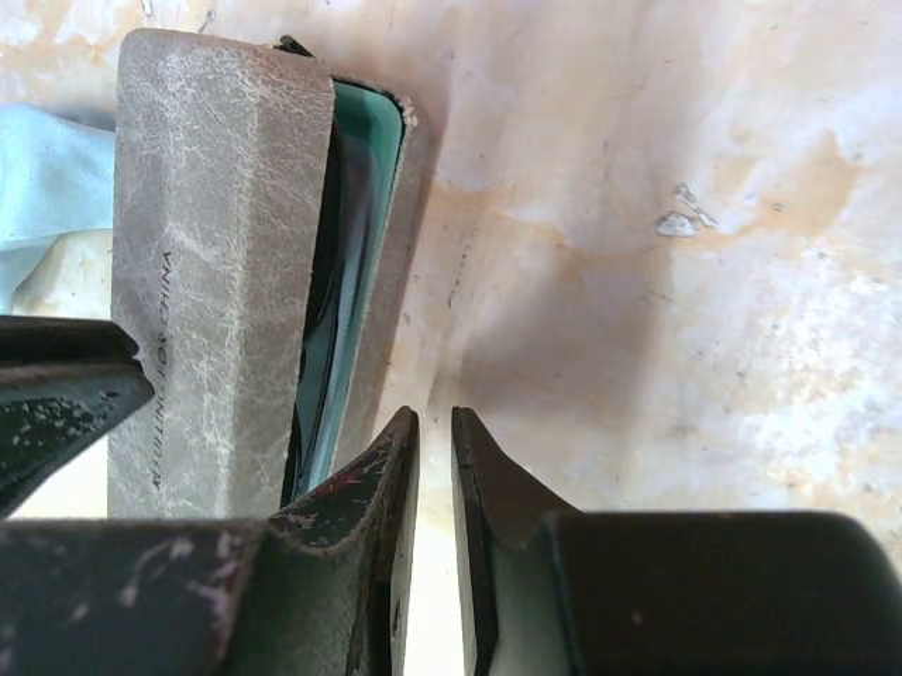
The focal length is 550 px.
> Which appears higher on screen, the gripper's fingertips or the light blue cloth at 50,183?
In the image, the light blue cloth at 50,183 appears higher than the gripper's fingertips.
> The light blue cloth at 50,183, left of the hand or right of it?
Confirmed: left.
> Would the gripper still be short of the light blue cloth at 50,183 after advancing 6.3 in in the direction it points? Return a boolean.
false
